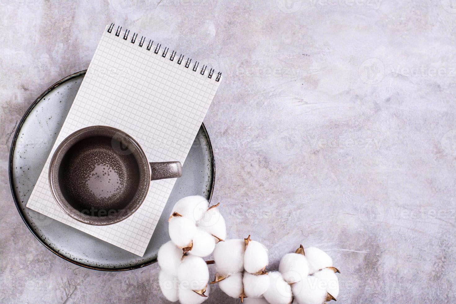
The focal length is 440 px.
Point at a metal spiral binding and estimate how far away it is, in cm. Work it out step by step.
Location: (164, 51)
Opposite edges: (109, 27), (221, 77)
Apparent size = sqrt((221 - 109)^2 + (77 - 27)^2) = 123 px
True size: about 11.1 cm
Distance = focal length * true size / apparent size = 440 * 11.1 / 123 = 39.7 cm
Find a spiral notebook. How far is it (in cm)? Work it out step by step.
Location: (136, 111)
Opposite edges: (100, 237), (160, 45)
Apparent size = sqrt((160 - 100)^2 + (237 - 45)^2) = 201 px
True size: about 18.0 cm
Distance = focal length * true size / apparent size = 440 * 18.0 / 201 = 39.4 cm
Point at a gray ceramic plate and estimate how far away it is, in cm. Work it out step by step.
Location: (64, 234)
Opposite edges: (12, 145), (166, 222)
Apparent size = sqrt((166 - 12)^2 + (222 - 145)^2) = 172 px
True size: about 15.2 cm
Distance = focal length * true size / apparent size = 440 * 15.2 / 172 = 38.9 cm
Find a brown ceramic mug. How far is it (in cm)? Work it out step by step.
Location: (103, 175)
Opposite edges: (49, 178), (181, 170)
Apparent size = sqrt((181 - 49)^2 + (178 - 170)^2) = 132 px
True size: about 10.9 cm
Distance = focal length * true size / apparent size = 440 * 10.9 / 132 = 36.3 cm
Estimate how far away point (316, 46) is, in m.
0.450
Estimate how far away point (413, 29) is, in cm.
45.8
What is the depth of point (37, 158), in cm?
39.1
